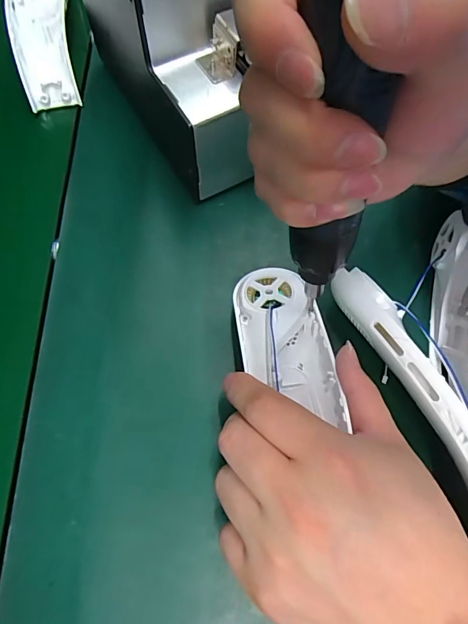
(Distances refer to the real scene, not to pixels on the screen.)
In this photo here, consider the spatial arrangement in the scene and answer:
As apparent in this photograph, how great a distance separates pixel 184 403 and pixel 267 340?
0.224 feet

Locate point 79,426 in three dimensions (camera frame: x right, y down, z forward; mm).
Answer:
(-94, 70, 252)

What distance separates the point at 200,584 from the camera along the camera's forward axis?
0.754 feet

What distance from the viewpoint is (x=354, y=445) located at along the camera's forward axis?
18.1 cm

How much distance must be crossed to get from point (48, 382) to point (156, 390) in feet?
0.218

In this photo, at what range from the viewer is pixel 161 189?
0.314 m

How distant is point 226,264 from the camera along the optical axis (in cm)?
29.5

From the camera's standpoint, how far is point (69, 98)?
34.8 cm

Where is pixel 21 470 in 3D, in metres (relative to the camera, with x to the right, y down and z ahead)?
(-0.123, 0.092, 0.242)

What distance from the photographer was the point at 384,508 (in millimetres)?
166

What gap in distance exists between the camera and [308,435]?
0.592 ft

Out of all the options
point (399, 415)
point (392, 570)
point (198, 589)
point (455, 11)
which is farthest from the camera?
point (399, 415)

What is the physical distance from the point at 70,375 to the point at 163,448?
0.074 m

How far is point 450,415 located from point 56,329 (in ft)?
0.796

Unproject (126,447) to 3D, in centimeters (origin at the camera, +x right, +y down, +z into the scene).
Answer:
(-6.5, 8.2, 25.2)

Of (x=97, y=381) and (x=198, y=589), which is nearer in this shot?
(x=198, y=589)

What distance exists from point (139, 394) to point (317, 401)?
11.1 cm

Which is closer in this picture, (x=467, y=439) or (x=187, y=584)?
(x=467, y=439)

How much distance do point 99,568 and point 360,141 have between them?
9.89 inches

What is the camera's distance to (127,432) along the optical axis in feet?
0.834

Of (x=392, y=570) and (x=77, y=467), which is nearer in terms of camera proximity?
(x=392, y=570)

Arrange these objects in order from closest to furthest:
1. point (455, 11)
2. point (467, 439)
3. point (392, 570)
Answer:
point (455, 11)
point (392, 570)
point (467, 439)

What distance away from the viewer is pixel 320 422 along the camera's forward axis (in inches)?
7.38
